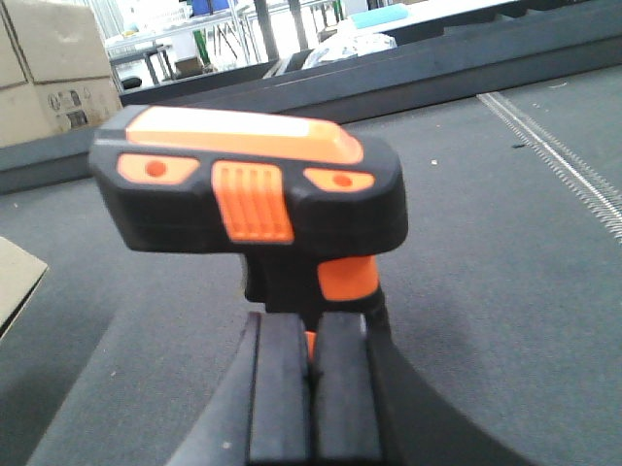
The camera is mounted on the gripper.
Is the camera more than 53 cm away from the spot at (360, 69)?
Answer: Yes
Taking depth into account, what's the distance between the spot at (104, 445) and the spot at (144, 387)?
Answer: 4.4 cm
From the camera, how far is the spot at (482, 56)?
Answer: 68.1 cm
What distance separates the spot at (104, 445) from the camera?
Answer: 29.3 cm
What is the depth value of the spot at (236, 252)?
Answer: 16.3 cm
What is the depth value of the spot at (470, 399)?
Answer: 25.9 cm
